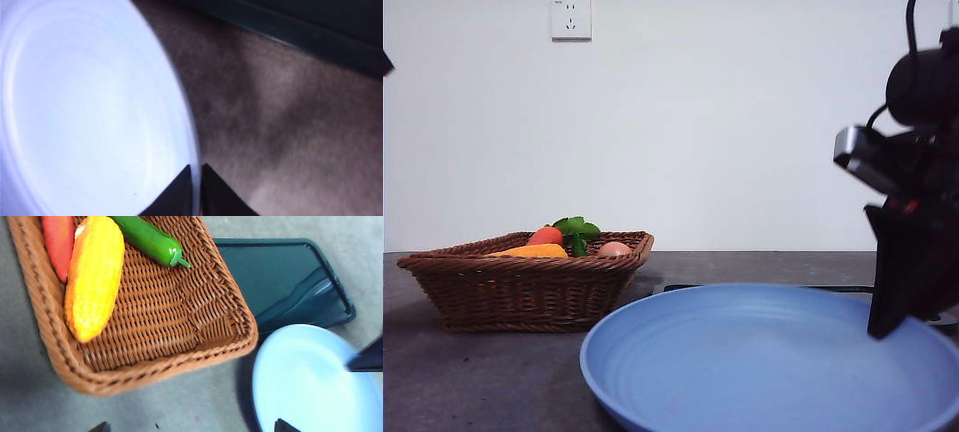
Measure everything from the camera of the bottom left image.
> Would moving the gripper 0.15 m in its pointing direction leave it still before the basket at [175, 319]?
yes
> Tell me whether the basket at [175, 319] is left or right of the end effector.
left
